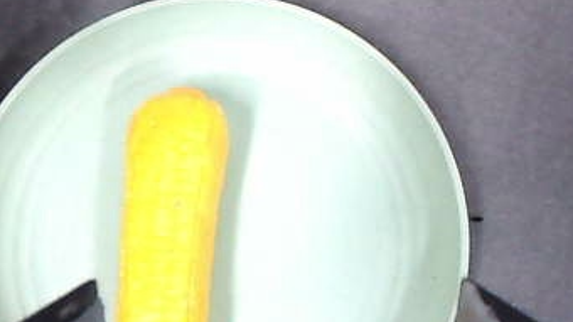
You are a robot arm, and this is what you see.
> Before grasping the corn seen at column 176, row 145, should you move the gripper right?
Nope.
> how far do I still have to push forward to be even with the corn
(in inches)
6.1 inches.
